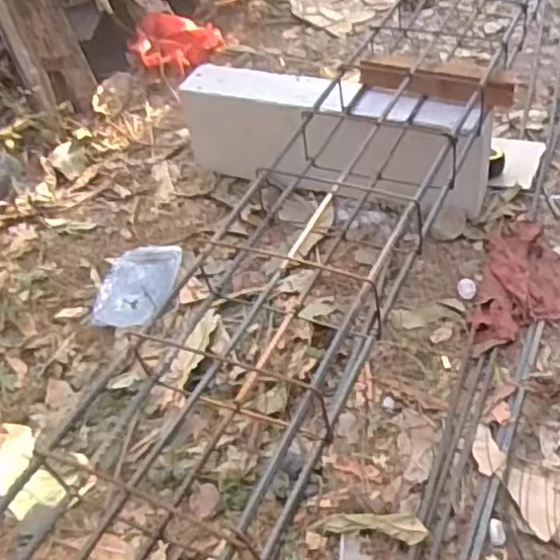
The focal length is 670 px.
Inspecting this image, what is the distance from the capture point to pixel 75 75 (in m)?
1.485

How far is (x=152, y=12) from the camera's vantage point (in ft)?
5.114

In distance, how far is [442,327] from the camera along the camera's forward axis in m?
1.029

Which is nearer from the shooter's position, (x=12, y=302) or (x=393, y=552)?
(x=393, y=552)

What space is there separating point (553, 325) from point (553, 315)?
0.060 ft

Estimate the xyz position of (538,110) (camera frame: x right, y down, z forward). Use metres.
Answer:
(0.543, -0.356, 1.361)

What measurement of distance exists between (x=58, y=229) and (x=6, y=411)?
37.4 centimetres

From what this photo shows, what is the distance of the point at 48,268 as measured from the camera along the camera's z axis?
1229 mm

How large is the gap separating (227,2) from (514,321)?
109.7cm

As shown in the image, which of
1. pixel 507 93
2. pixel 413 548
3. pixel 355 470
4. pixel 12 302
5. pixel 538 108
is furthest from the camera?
pixel 538 108

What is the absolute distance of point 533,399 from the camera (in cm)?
91.4

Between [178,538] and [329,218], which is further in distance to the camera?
[329,218]

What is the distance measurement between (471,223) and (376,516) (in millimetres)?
553

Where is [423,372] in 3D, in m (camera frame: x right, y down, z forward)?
(0.212, 0.136, 0.986)

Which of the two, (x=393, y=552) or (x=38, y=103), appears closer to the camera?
(x=393, y=552)

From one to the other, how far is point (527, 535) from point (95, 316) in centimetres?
73.3

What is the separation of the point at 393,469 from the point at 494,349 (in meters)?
0.243

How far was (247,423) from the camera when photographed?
0.960 m

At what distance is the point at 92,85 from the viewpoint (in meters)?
1.506

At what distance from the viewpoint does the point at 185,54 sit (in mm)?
1556

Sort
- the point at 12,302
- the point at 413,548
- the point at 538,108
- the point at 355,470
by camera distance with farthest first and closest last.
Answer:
the point at 538,108, the point at 12,302, the point at 355,470, the point at 413,548

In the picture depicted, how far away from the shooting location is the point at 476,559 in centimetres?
79.9

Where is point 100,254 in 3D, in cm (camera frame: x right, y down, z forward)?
(-32.5, -4.9, 125.3)
